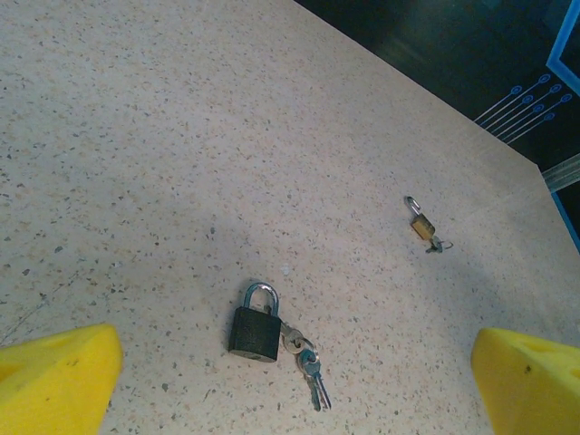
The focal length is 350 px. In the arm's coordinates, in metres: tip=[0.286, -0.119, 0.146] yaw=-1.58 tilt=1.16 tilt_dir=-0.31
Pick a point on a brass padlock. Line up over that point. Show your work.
Brass padlock: pixel (421, 227)
Spot straight below the gripper: (153, 399)
Error right in the image ≈ 0.249 m
Error up in the image ≈ 0.190 m
Image right, in the arm's axes = (cos(yaw), sin(yaw)) = (cos(-1.58), sin(-1.58)) = (-0.009, -1.000)
Image up, in the arm's axes = (-sin(yaw), cos(yaw)) = (1.000, -0.009)
Move = error right * image right + error up * image up = 0.249 * (-0.009, -1.000) + 0.190 * (1.000, -0.009) = (0.188, -0.251) m
Goal = tip + move = (0.286, -0.119) + (0.188, -0.251) = (0.474, -0.370) m
Distance to move = sqrt(0.188^2 + (-0.251)^2) = 0.314 m
Lined up already (within 0.02 m)? 0.314 >= 0.02, so no
